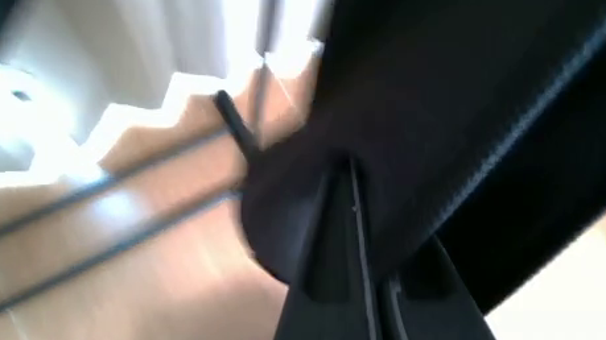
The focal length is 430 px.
[request] what is distance of the spot at pixel column 527, row 295 to the camera
Reply in plain English.
[reply] Maybe 116.2 centimetres.
[request] Compute the depth of the spot at pixel column 576, row 327 in camera coordinates. Reply in plain English.
[reply] That's 114.4 centimetres.
[request] Please tell me the depth of the spot at pixel column 137, row 175 as seen from the camera. Reply in plain English.
[reply] Somewhere near 110.1 centimetres.
[request] Now determine: the spot at pixel column 209, row 53 or the spot at pixel column 207, row 95, which is farther from the camera? Reply in plain English.
[reply] The spot at pixel column 207, row 95 is deeper.
[request] Could you tell me how far apart the spot at pixel column 209, row 53 and the spot at pixel column 196, row 282 really are? Reply in plain English.
[reply] It comes to 54.4 centimetres.
[request] How far is the spot at pixel column 262, row 286 from me, looking through this camera? Reply in plain English.
[reply] 106.0 centimetres from the camera.
[request] does the spot at pixel column 196, row 282 exceed 180 centimetres in distance from the camera
Yes or no?
[reply] no
